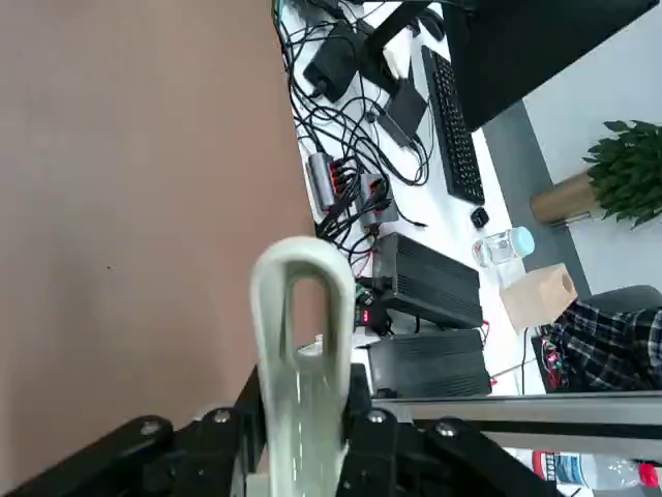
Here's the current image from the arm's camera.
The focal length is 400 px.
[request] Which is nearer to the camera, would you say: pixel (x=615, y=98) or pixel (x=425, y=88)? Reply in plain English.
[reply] Pixel (x=615, y=98) and pixel (x=425, y=88) differ in depth, and the closer of them is pixel (x=425, y=88).
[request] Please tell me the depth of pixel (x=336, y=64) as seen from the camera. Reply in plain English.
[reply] From the viewpoint of this photo, pixel (x=336, y=64) is 31 in away.
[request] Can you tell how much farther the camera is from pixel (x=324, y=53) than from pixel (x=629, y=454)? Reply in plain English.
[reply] Measured from the camera, pixel (x=324, y=53) sits behind pixel (x=629, y=454) by 19 in.
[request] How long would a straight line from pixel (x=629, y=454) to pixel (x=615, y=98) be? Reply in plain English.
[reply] Pixel (x=629, y=454) and pixel (x=615, y=98) sit about 133 in from each other.
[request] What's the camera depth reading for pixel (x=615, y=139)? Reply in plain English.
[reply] In camera coordinates, pixel (x=615, y=139) has a depth of 108 in.
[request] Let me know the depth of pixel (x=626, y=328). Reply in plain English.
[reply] The camera sees pixel (x=626, y=328) at a depth of 48 in.
